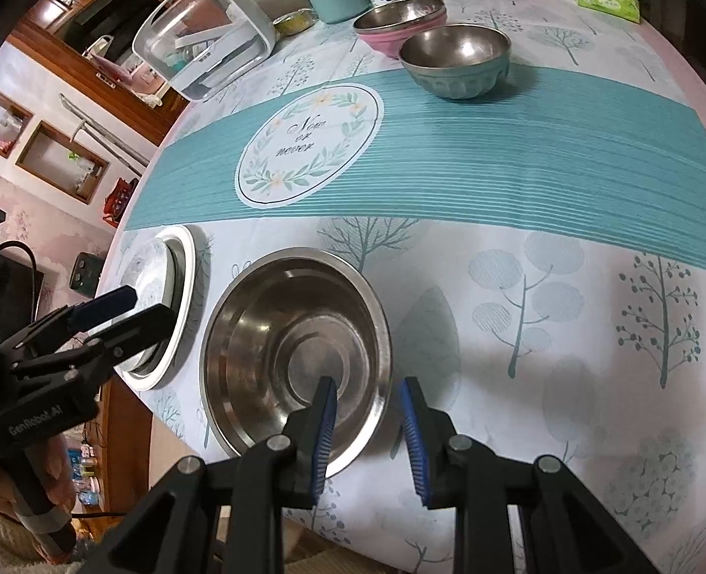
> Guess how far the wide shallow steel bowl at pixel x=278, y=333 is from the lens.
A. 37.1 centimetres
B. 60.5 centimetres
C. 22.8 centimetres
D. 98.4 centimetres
C
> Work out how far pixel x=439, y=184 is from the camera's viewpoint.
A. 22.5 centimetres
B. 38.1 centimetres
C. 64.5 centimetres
A
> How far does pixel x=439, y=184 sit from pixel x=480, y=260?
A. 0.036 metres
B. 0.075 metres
B
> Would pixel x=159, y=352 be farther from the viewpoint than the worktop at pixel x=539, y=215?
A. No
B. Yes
B
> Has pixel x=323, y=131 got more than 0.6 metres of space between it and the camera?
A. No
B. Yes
A
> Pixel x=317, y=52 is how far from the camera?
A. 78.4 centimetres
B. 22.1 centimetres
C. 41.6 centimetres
C
